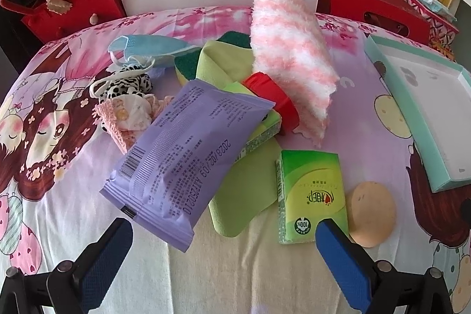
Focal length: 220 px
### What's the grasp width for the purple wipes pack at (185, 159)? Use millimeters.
roughly 51 mm

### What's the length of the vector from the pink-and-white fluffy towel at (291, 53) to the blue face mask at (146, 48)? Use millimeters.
roughly 149 mm

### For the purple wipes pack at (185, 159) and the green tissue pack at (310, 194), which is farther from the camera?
the green tissue pack

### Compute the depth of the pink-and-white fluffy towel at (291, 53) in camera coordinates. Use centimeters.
roughly 14.6 cm

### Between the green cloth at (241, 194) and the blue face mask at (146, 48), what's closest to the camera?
the green cloth

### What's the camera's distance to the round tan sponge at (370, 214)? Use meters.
roughly 0.129 m

